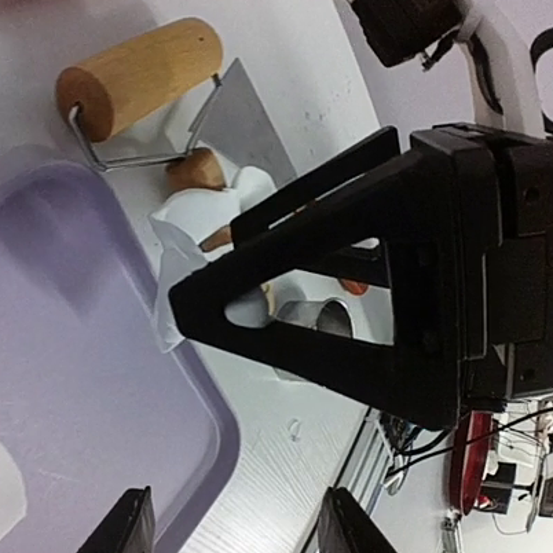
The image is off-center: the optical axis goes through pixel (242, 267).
Determine the 3D coordinates of the wooden roller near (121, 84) in the camera frame, defined as x right, y down, z forward, and express them in meters.
(-0.054, -0.082, 0.193)

x, y, z in meters of the metal scraper relative to the camera (x right, y down, z forward)?
(-0.004, -0.097, 0.318)

